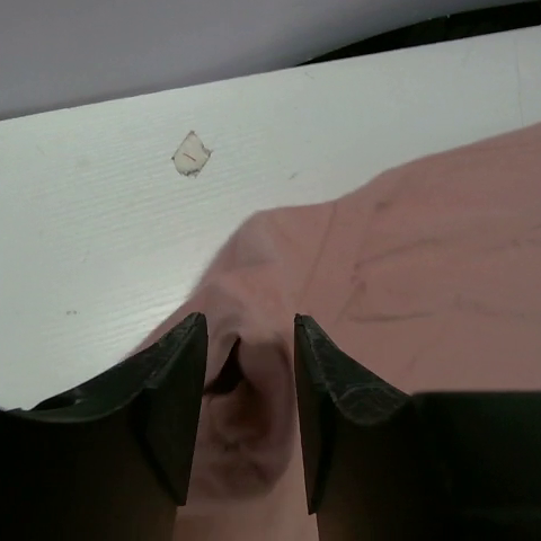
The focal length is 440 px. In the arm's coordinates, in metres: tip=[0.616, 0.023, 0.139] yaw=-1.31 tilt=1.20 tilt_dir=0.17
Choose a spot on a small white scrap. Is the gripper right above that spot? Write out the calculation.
Small white scrap: pixel (189, 158)
Going straight down, the gripper lands at: (220, 355)
Offset right in the picture: about -0.021 m
Offset up in the picture: about 0.130 m
Picture right, in the arm's axes = (cos(yaw), sin(yaw)) = (cos(-1.31), sin(-1.31)) = (0.258, -0.966)
Picture up, in the arm's axes = (-sin(yaw), cos(yaw)) = (0.966, 0.258)
Move = offset right * picture right + offset up * picture up = -0.021 * (0.258, -0.966) + 0.130 * (0.966, 0.258) = (0.120, 0.054) m
New position = tip + move = (0.616, 0.023) + (0.120, 0.054) = (0.736, 0.077) m
Distance to move = sqrt(0.120^2 + 0.054^2) = 0.132 m
Lined up (within 0.02 m)? 0.132 >= 0.02, so no
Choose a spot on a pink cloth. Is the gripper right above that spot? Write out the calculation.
Pink cloth: pixel (475, 269)
Going straight down, the gripper lands at: (220, 355)
Offset right in the picture: about 0.180 m
Offset up in the picture: about 0.068 m
Picture right, in the arm's axes = (cos(yaw), sin(yaw)) = (cos(-1.31), sin(-1.31)) = (0.258, -0.966)
Picture up, in the arm's axes = (-sin(yaw), cos(yaw)) = (0.966, 0.258)
Move = offset right * picture right + offset up * picture up = 0.180 * (0.258, -0.966) + 0.068 * (0.966, 0.258) = (0.112, -0.156) m
New position = tip + move = (0.616, 0.023) + (0.112, -0.156) = (0.728, -0.133) m
Distance to move = sqrt(0.112^2 + (-0.156)^2) = 0.192 m
Lined up (within 0.02 m)? 0.192 >= 0.02, so no
